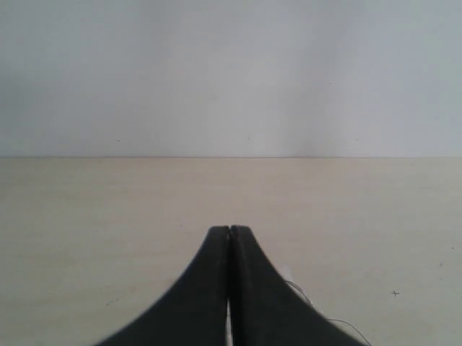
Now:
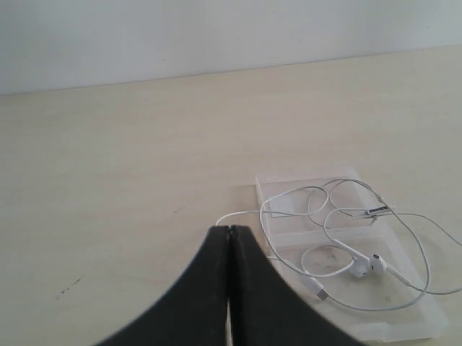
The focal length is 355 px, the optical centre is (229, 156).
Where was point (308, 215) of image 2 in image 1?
hidden
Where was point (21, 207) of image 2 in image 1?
out of view
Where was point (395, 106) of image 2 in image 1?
[329, 209]
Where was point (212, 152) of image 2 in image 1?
[156, 240]
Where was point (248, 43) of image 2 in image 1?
[203, 135]
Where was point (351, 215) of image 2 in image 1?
hidden
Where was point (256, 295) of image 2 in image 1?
on the gripper
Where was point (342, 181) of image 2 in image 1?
hidden
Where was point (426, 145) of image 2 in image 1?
[354, 249]
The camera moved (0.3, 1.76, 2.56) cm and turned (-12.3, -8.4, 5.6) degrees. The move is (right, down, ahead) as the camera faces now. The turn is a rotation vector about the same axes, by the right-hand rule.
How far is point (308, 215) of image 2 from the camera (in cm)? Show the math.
In image 1: hidden, so can't triangulate
Depth ≈ 35.8 cm
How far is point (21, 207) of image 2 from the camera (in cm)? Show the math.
In image 1: out of view, so can't triangulate
Depth ≈ 40.0 cm
